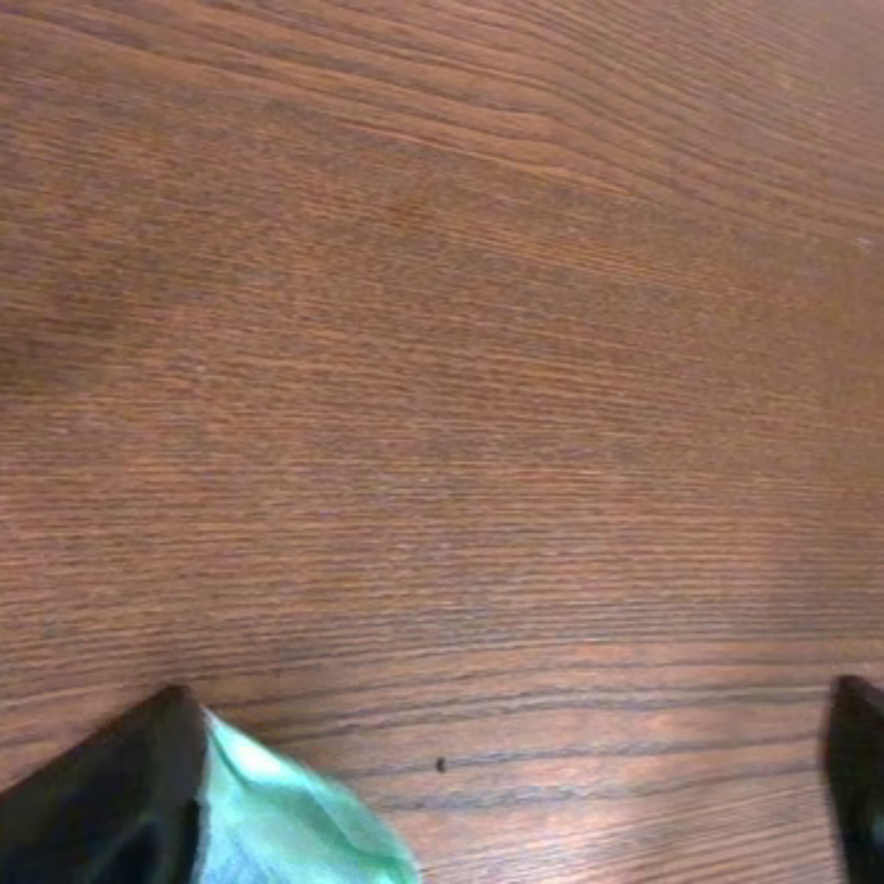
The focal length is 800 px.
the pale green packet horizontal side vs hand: Left.
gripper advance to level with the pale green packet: 1 inch.
